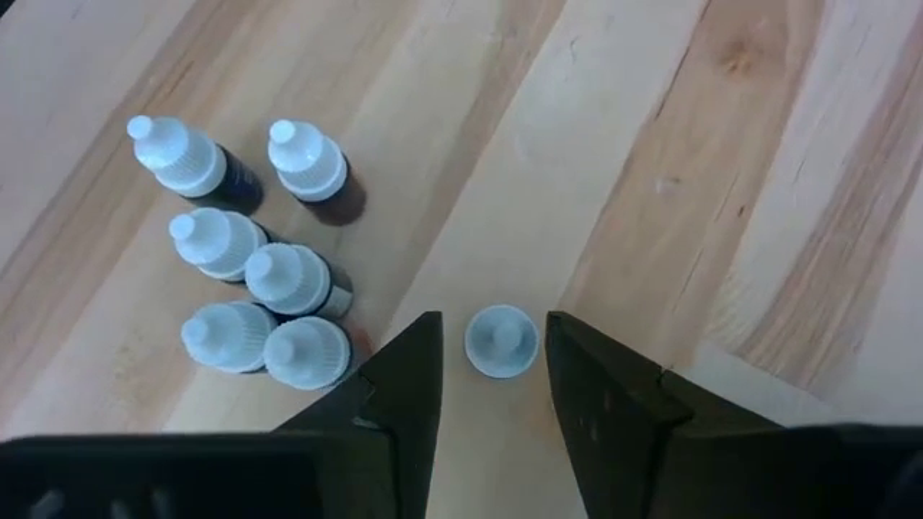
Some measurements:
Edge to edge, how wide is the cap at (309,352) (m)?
Best guess: 0.02m.
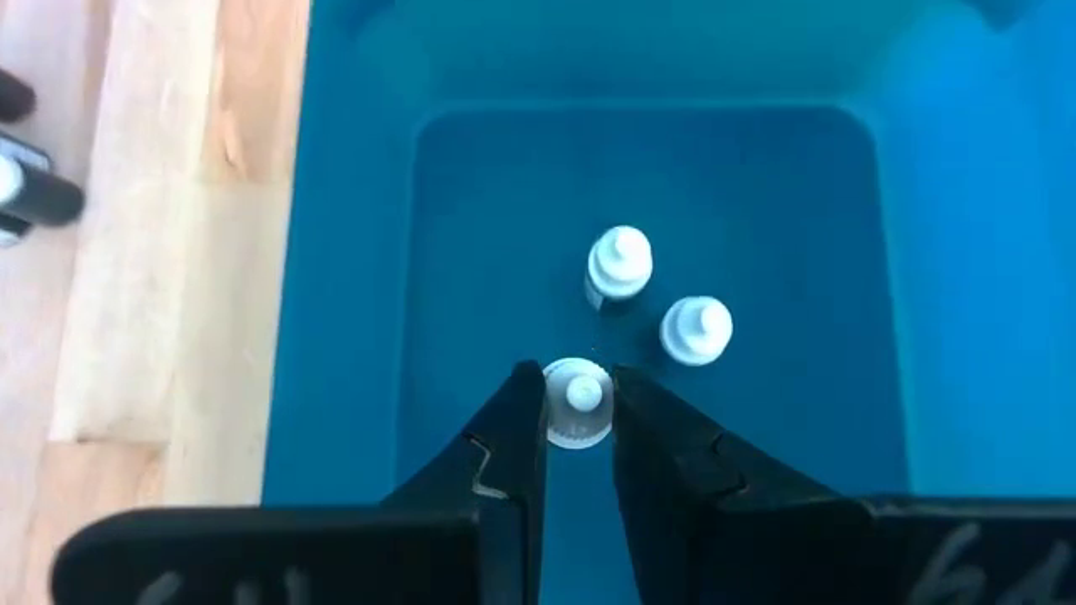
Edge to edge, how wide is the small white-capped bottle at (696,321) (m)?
Best guess: 0.02m.
